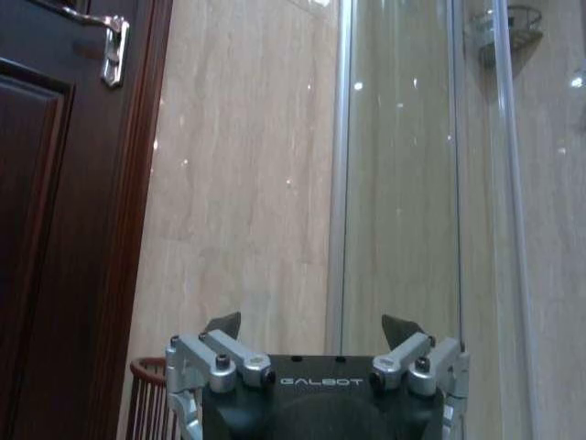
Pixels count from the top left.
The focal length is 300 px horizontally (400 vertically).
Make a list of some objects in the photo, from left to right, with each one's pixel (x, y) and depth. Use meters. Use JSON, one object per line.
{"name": "dark wooden door", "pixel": [75, 149], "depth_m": 0.707}
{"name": "brown wooden basket", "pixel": [150, 417], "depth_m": 0.516}
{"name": "glass shower door", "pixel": [402, 257], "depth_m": 0.683}
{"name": "metal shower rack", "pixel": [524, 21], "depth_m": 1.256}

